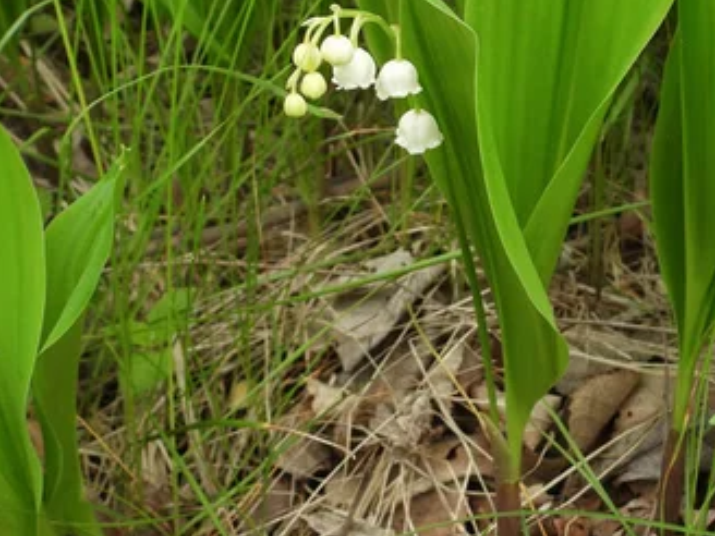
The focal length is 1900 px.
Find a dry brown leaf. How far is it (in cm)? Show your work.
Pixel: (378, 306)
Edge pixels: (336, 351), (437, 264)
Size in pixels = √((437 − 336)² + (351 − 264)²) = 133 px
Actual size ≈ 3.9 cm
Distance = focal length × actual size ÷ size in pixels = 1900 × 3.9 ÷ 133 = 55.7 cm
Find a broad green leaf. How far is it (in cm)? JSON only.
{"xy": [709, 68], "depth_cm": 42.5}
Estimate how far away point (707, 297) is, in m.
0.455
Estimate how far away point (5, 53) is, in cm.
61.5
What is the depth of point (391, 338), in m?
0.554
